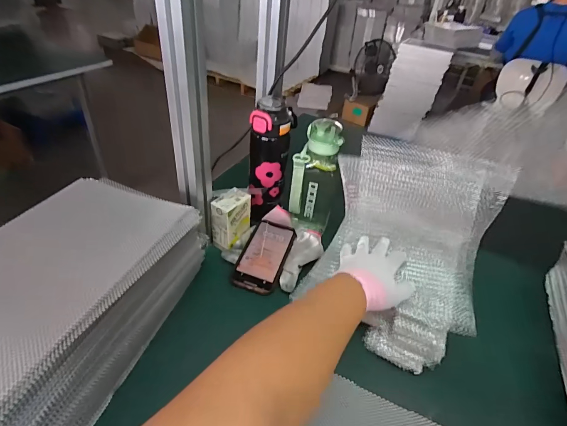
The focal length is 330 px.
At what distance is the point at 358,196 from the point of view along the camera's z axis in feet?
1.845

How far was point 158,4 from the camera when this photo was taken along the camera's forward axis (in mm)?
394

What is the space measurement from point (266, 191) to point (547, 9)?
1997mm

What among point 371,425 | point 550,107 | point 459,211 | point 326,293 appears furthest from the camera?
point 550,107

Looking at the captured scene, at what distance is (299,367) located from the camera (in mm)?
300

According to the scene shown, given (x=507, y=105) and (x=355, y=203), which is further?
(x=507, y=105)

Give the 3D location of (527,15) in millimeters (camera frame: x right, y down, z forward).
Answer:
(1305, -1056, 1759)

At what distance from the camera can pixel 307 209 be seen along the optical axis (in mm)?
660

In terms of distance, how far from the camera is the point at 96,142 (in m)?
1.684

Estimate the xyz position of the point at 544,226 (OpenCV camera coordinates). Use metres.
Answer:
(0.506, 0.026, 0.638)

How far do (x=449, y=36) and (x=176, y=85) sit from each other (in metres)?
2.472

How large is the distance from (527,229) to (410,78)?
73.14 inches

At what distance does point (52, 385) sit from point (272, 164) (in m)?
0.447

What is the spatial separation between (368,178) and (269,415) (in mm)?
369

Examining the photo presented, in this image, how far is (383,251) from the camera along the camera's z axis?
524 millimetres

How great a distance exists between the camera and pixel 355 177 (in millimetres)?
532

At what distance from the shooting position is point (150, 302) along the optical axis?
17.84 inches

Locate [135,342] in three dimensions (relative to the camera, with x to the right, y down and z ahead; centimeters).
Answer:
(-20.2, 17.7, 44.9)

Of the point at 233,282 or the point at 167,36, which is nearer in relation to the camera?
the point at 167,36

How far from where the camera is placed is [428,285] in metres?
0.505

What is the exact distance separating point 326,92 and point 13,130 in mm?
2258

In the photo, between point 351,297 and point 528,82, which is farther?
point 528,82

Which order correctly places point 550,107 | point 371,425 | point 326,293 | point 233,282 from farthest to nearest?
1. point 550,107
2. point 233,282
3. point 371,425
4. point 326,293
